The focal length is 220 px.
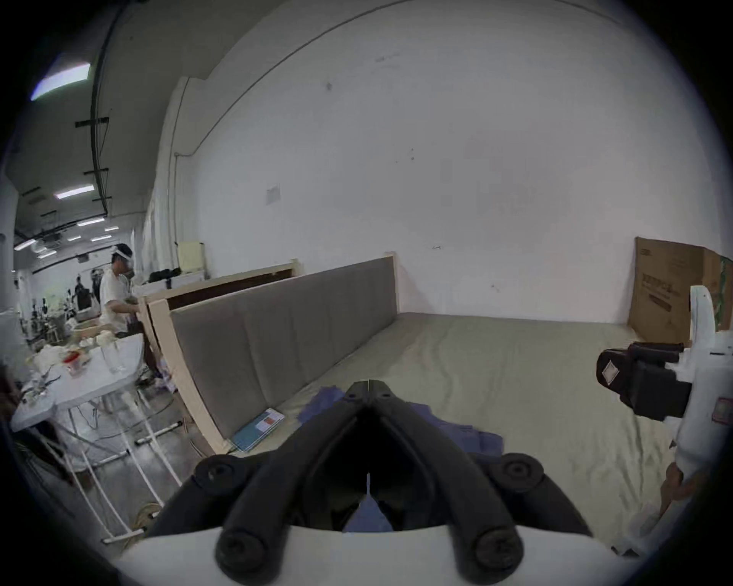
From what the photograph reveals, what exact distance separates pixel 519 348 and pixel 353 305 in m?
0.712

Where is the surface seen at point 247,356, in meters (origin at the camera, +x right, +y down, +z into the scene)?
(-0.304, 0.160, 0.488)

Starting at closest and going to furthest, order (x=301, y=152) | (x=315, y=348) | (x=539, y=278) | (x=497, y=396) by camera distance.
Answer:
(x=497, y=396) → (x=315, y=348) → (x=539, y=278) → (x=301, y=152)

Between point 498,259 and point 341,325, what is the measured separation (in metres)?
0.867

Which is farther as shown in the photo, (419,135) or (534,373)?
(419,135)

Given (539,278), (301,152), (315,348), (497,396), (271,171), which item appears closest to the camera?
(497,396)

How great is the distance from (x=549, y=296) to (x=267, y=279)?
5.911ft

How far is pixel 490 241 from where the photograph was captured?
1.011 meters

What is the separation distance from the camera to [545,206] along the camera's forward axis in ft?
2.642

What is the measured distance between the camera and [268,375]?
54.6cm

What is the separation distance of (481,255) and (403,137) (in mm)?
842

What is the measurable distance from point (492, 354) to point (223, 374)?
876mm

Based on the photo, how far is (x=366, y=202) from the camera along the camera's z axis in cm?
131.4

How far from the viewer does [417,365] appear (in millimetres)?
735

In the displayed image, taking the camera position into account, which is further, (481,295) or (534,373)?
(481,295)

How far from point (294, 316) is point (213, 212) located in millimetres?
2888

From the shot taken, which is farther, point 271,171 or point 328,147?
point 271,171

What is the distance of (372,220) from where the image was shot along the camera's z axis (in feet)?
4.359

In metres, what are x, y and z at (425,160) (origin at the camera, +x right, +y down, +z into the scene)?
(0.335, -0.764, 1.067)

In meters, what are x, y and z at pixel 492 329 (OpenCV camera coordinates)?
(0.610, 0.171, 0.938)

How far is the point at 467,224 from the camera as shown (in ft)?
3.448

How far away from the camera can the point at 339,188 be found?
54.60 inches

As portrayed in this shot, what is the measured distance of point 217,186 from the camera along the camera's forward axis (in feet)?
7.463
